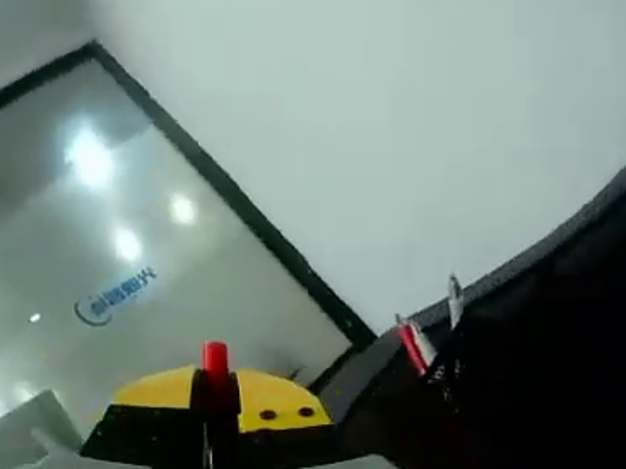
Question: How far off is pixel (21, 437) from whoever took this picture? Round it.
Answer: It's roughly 60 centimetres from the lens.

Question: Now determine: pixel (52, 101) or pixel (337, 396), which is farther from the camera?
Answer: Farther: pixel (52, 101)

Question: how far is it pixel (146, 106) to pixel (337, 396)
Round it.
Answer: Just about 109 centimetres.

Question: I want the depth gap: how far behind pixel (406, 160) is pixel (272, 346)? Round it.
Answer: Around 35 centimetres, I think.

